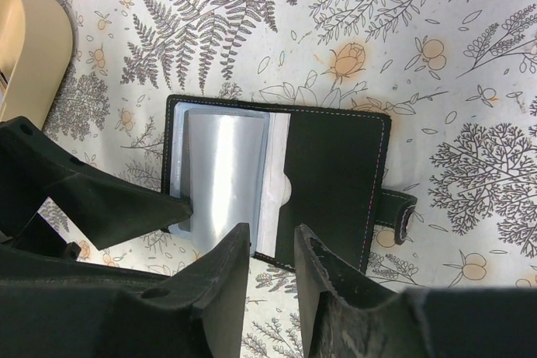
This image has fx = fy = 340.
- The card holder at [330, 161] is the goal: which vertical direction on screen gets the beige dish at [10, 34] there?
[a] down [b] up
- a
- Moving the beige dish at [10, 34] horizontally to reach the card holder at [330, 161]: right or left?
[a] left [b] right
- b
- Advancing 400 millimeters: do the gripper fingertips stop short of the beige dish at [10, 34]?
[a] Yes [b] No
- b
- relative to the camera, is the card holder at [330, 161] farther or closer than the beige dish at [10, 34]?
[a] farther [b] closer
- b
